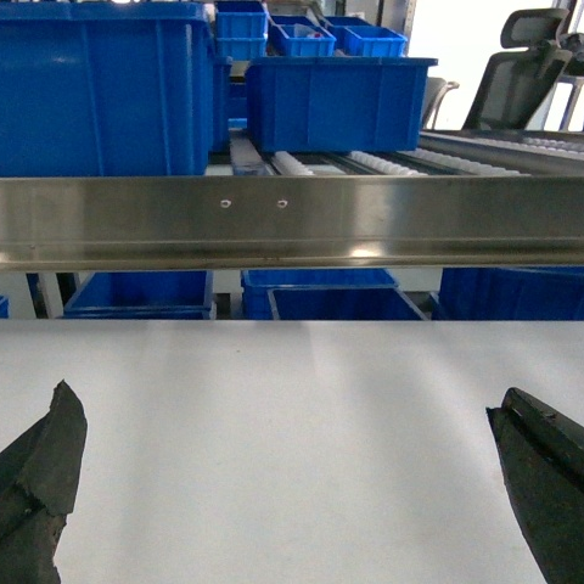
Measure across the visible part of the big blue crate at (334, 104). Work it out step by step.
True span ≈ 33.0 cm
Edge pixels: (248, 104), (421, 104)
Span in the image = 421 − 248 = 173 px
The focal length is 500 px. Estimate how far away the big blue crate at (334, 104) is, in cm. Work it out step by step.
Depth = focal length × true span ÷ span in the image = 500 × 33.0 ÷ 173 = 95.4 cm
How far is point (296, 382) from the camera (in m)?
0.498
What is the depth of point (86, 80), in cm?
45.1
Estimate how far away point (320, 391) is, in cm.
48.8
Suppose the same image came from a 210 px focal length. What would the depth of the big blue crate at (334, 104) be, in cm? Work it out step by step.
Depth = focal length × true span ÷ span in the image = 210 × 33.0 ÷ 173 = 40.1 cm
